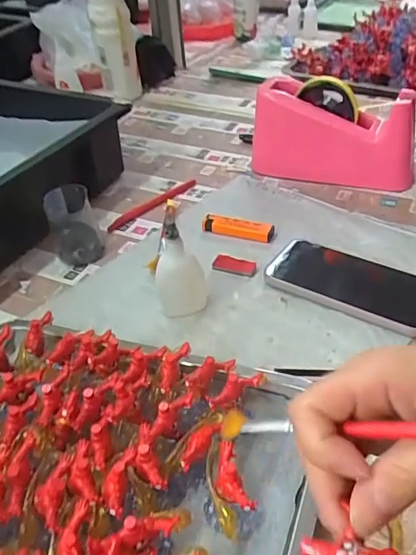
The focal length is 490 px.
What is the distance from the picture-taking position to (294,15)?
1393 mm

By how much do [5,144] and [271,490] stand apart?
26.71 inches

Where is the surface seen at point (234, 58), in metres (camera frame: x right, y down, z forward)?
(0.062, -0.497, 1.155)

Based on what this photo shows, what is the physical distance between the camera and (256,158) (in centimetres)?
67.9

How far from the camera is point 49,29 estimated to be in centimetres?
103.0

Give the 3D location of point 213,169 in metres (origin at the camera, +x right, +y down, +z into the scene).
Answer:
(0.008, -0.153, 0.709)

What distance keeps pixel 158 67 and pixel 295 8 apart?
579 mm

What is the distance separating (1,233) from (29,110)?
11.69 inches

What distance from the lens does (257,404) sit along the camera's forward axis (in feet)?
1.202

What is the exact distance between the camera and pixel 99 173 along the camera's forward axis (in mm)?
659

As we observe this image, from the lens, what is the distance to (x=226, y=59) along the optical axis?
3.814 feet

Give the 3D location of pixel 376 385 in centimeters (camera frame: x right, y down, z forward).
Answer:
(6.5, 4.2, 18.2)

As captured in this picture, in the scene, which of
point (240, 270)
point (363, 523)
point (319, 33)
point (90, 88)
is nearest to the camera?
point (363, 523)

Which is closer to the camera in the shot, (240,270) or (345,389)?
(345,389)

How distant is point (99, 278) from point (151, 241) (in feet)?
0.264

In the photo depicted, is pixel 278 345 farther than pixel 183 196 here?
No

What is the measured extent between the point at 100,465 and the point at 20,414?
2.80 inches

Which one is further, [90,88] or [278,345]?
[90,88]

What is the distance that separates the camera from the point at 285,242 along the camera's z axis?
0.536 m

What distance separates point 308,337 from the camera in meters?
0.430

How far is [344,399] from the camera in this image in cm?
18.4

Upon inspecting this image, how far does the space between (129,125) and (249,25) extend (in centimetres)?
59.5

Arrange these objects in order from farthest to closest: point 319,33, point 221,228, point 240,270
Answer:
1. point 319,33
2. point 221,228
3. point 240,270
